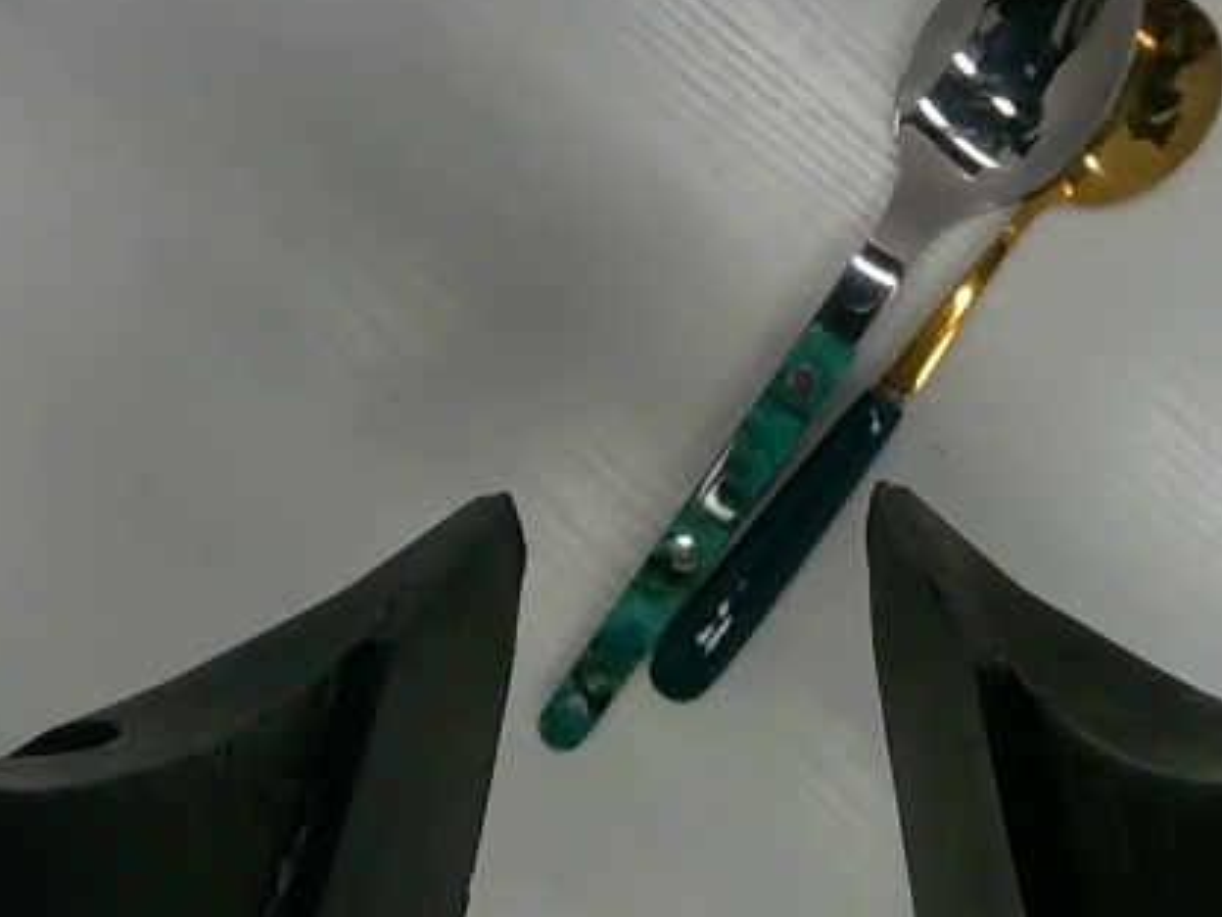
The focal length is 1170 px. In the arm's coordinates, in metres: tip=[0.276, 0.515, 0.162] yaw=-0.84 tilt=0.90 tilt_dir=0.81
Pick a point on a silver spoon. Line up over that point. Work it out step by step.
Silver spoon: pixel (1026, 48)
Going straight down, the gripper lands at: (758, 465)
Error right in the image ≈ 0.056 m
Error up in the image ≈ 0.083 m
Image right, in the arm's axes = (cos(yaw), sin(yaw)) = (cos(-0.84), sin(-0.84)) = (0.667, -0.745)
Image up, in the arm's axes = (-sin(yaw), cos(yaw)) = (0.745, 0.667)
Move = error right × image right + error up × image up = 0.056 × (0.667, -0.745) + 0.083 × (0.745, 0.667) = (0.099, 0.014) m
Goal = tip + move = (0.276, 0.515) + (0.099, 0.014) = (0.375, 0.529) m
Length of the move = √(0.099² + 0.014²) = 0.100 m
Lined up already (within 0.02 m)? 0.100 ≥ 0.02, so no
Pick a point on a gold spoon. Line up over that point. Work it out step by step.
Gold spoon: pixel (1170, 98)
Going straight down, the gripper lands at: (758, 465)
Error right in the image ≈ 0.087 m
Error up in the image ≈ 0.076 m
Image right, in the arm's axes = (cos(yaw), sin(yaw)) = (cos(-0.84), sin(-0.84)) = (0.667, -0.745)
Image up, in the arm's axes = (-sin(yaw), cos(yaw)) = (0.745, 0.667)
Move = error right × image right + error up × image up = 0.087 × (0.667, -0.745) + 0.076 × (0.745, 0.667) = (0.115, -0.014) m
Goal = tip + move = (0.276, 0.515) + (0.115, -0.014) = (0.391, 0.501) m
Length of the move = √(0.115² + (-0.014)²) = 0.116 m
Lined up already (within 0.02 m)? 0.116 ≥ 0.02, so no
